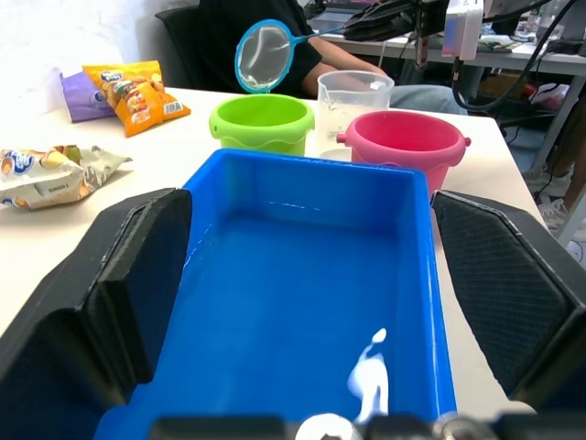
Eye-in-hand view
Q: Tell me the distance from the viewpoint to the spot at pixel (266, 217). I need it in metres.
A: Approx. 0.351 m
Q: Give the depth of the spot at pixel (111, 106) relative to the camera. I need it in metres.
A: Approx. 0.604 m
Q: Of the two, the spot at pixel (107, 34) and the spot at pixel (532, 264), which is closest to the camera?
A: The spot at pixel (532, 264)
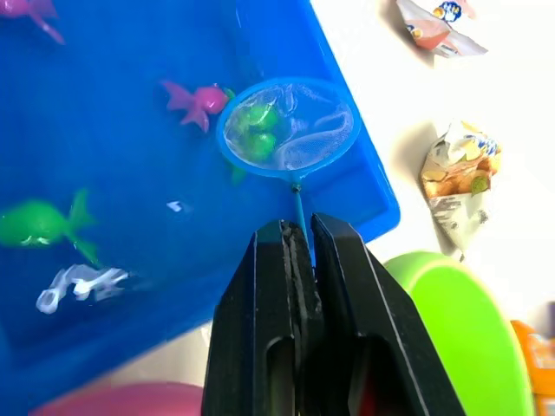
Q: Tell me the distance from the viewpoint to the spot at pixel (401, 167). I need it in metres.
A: Approx. 0.321 m
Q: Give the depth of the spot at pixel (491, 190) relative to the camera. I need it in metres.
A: Approx. 0.304 m
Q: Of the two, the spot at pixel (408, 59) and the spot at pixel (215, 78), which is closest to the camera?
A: The spot at pixel (215, 78)
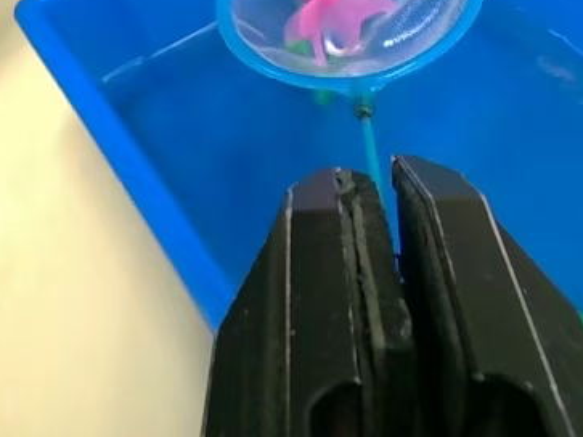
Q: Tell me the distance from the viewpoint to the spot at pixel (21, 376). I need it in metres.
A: Approx. 0.249 m
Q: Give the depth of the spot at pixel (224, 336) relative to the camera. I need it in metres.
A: Approx. 0.066 m
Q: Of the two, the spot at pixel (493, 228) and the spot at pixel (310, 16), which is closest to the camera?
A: The spot at pixel (493, 228)
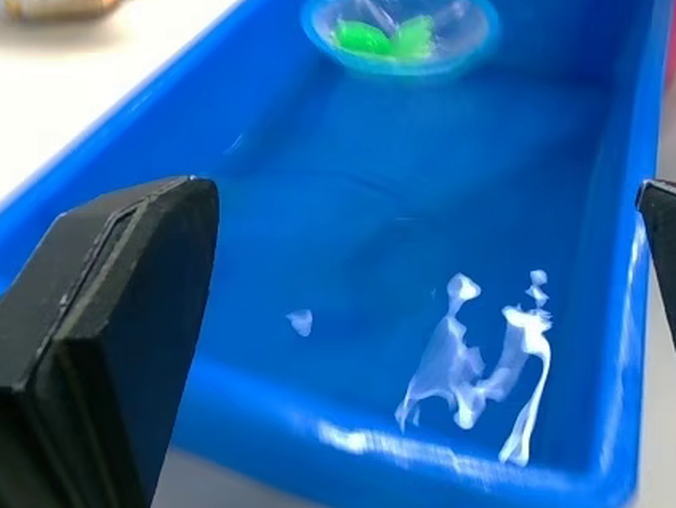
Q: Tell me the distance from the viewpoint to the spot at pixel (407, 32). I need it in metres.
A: Approx. 0.279 m
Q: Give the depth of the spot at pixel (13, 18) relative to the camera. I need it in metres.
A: Approx. 0.426 m
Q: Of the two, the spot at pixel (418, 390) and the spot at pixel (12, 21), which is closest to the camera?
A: The spot at pixel (418, 390)
